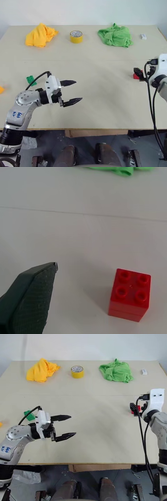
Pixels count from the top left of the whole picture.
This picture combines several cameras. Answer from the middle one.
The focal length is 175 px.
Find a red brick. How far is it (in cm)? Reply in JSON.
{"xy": [130, 295], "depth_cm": 15.3}
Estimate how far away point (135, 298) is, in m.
0.148
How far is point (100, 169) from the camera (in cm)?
36.3
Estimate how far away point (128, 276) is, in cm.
16.0
